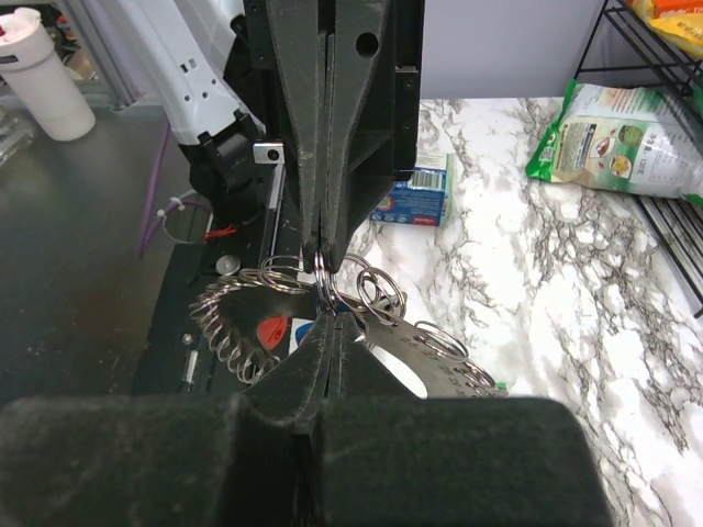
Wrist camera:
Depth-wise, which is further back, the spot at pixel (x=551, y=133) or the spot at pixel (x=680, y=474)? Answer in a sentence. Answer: When the spot at pixel (x=551, y=133) and the spot at pixel (x=680, y=474) are compared by camera distance, the farther is the spot at pixel (x=551, y=133).
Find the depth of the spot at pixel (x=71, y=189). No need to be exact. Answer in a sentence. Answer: As far as I can tell, the spot at pixel (x=71, y=189) is 0.62 m from the camera.
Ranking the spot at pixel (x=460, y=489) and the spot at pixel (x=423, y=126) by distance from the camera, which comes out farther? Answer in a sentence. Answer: Checking the spot at pixel (x=460, y=489) against the spot at pixel (x=423, y=126), the farther from the camera turns out to be the spot at pixel (x=423, y=126).
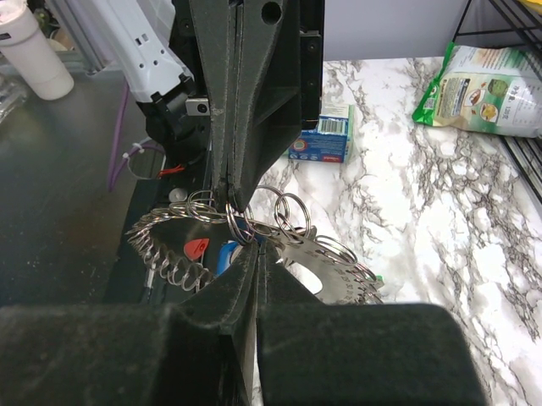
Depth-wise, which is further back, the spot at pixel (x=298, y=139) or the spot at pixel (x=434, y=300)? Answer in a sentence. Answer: When the spot at pixel (x=298, y=139) and the spot at pixel (x=434, y=300) are compared by camera distance, the farther is the spot at pixel (x=298, y=139).
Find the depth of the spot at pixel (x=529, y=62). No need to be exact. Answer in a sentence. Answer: As far as I can tell, the spot at pixel (x=529, y=62) is 0.49 m from the camera.
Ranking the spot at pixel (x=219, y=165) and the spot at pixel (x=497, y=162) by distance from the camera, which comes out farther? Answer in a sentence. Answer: Checking the spot at pixel (x=219, y=165) against the spot at pixel (x=497, y=162), the farther from the camera turns out to be the spot at pixel (x=497, y=162).
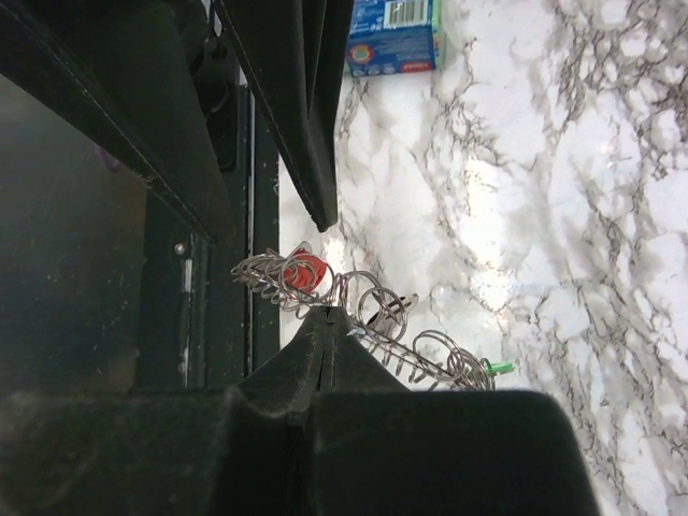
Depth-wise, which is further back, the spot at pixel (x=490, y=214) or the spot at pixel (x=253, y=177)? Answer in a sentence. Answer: When the spot at pixel (x=490, y=214) and the spot at pixel (x=253, y=177) are compared by camera distance, the farther is the spot at pixel (x=253, y=177).
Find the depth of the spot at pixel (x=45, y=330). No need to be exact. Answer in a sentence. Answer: As far as I can tell, the spot at pixel (x=45, y=330) is 0.48 m from the camera.
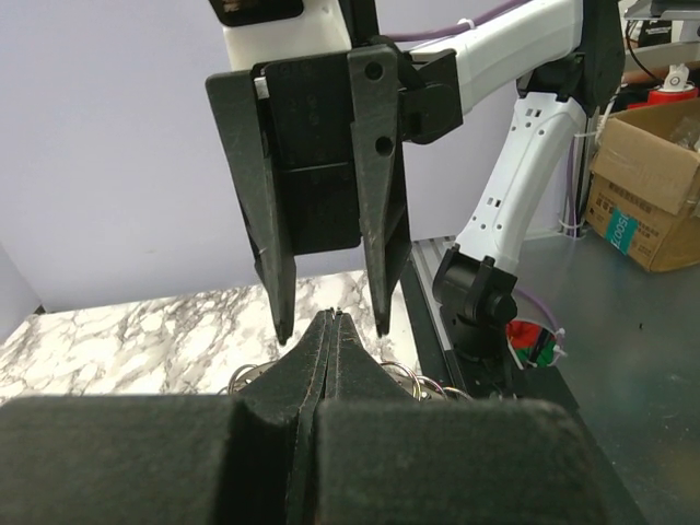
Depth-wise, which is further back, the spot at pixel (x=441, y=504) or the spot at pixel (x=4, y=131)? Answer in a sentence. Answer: When the spot at pixel (x=441, y=504) and the spot at pixel (x=4, y=131) are compared by camera distance, the farther is the spot at pixel (x=4, y=131).
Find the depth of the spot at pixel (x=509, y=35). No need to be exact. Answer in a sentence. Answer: As far as I can tell, the spot at pixel (x=509, y=35) is 0.35 m from the camera.
